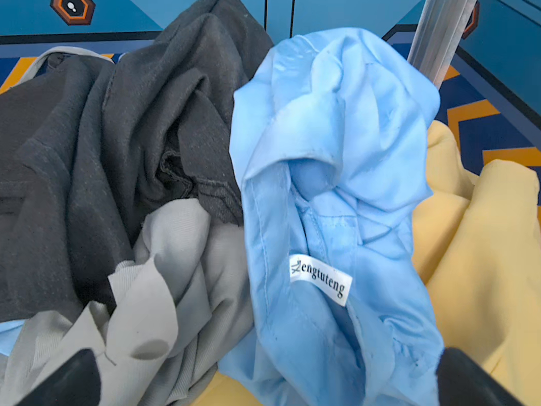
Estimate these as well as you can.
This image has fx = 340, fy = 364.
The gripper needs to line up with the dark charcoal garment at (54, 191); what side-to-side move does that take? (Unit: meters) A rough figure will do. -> Maybe 0.10 meters left.
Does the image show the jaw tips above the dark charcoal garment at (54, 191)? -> No.
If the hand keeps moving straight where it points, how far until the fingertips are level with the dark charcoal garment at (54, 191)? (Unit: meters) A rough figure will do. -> Roughly 0.08 meters ahead of the tips.
